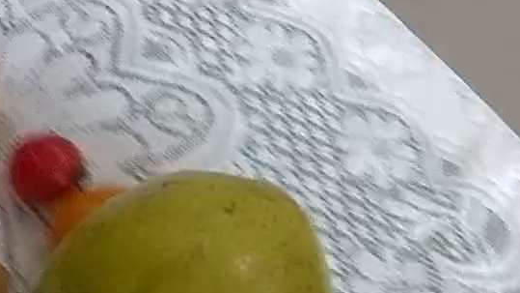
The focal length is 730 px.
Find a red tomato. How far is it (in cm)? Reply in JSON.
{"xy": [46, 169], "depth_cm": 29.2}
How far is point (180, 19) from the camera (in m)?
0.403
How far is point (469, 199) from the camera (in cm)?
39.0
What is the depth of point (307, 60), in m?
0.416
